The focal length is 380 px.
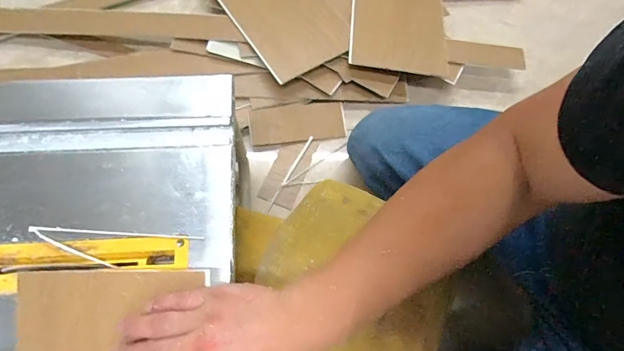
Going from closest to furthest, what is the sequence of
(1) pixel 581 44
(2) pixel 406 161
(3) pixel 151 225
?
(3) pixel 151 225, (2) pixel 406 161, (1) pixel 581 44

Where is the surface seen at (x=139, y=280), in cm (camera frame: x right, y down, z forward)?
(-15.6, 9.5, 33.9)

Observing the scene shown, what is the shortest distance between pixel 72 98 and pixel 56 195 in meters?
0.12

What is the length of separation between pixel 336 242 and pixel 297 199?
27.4 cm

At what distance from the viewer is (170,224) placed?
394 mm

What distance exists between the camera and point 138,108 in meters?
0.44

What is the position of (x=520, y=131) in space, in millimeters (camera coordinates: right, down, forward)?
(162, -34, 303)

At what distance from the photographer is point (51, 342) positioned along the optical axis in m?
0.35

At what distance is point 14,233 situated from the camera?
1.254 ft

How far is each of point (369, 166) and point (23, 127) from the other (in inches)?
18.06

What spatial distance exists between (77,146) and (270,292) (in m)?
0.28

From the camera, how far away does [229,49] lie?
0.73 metres

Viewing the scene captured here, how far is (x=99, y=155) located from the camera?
16.43 inches

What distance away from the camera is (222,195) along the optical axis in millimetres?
408

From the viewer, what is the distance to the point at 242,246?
1.711 ft

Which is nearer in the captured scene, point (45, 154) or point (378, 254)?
point (378, 254)

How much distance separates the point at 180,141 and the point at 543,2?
915 millimetres

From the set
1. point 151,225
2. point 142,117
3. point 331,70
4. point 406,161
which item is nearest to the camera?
point 151,225

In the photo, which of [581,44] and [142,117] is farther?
[581,44]

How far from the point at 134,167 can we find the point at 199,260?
129mm

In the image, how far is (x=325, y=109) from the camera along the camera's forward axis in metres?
0.75

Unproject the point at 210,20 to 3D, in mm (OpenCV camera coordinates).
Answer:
(-198, -303, 750)

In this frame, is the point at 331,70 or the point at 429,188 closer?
the point at 429,188
